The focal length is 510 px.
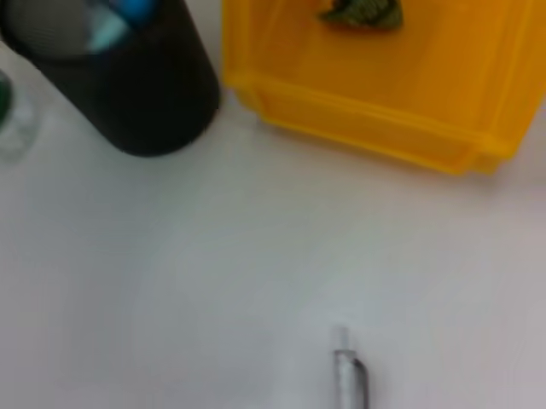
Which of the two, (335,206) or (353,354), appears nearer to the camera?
(353,354)

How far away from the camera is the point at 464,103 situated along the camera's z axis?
294 mm

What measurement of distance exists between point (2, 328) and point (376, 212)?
0.710 feet

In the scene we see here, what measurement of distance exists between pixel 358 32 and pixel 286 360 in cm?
19.9

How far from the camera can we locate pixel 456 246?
0.274 m

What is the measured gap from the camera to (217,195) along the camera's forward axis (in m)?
0.302

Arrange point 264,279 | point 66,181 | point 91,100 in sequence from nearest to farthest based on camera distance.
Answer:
point 91,100 < point 264,279 < point 66,181

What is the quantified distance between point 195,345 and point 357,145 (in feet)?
0.451

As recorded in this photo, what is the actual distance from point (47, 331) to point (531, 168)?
0.279 m

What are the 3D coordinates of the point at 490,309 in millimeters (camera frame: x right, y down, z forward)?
(106, 52, 261)

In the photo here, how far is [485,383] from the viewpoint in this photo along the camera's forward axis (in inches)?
9.84

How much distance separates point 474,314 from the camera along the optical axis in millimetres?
261

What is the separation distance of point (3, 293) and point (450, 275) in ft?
0.809

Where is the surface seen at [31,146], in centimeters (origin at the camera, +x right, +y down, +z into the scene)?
(-15.6, -3.7, 33.0)

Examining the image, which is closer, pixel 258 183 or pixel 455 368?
pixel 455 368

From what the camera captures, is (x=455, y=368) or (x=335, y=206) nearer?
(x=455, y=368)

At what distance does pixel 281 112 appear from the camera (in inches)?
10.76

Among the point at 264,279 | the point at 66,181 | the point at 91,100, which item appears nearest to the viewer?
the point at 91,100

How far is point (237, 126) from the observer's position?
1.038 ft

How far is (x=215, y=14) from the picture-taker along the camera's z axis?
35.0 centimetres

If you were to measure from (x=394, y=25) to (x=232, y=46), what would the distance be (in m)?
0.116

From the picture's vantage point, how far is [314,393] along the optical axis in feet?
0.844

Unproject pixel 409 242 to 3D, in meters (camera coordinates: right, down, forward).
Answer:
(0.070, 0.020, 0.278)
